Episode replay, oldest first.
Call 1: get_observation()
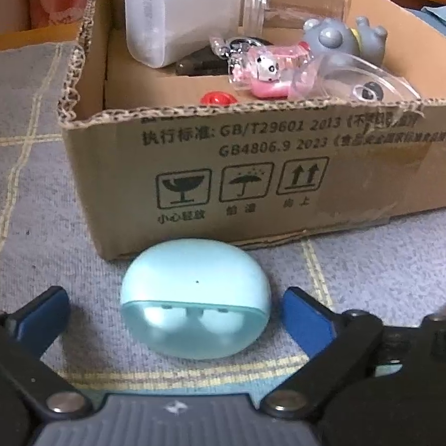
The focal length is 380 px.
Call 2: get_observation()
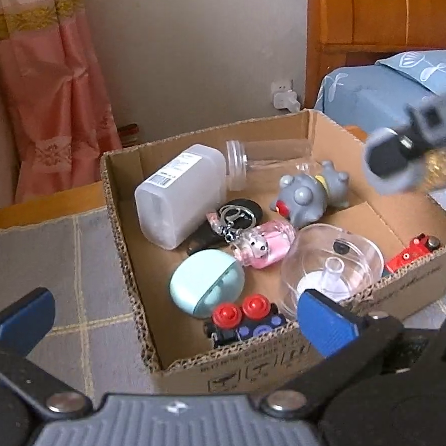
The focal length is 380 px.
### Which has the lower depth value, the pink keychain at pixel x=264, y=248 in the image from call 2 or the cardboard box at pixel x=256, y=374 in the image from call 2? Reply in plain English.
The cardboard box is closest.

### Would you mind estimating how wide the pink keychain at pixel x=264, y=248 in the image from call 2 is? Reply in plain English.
My estimate is 3.3 cm.

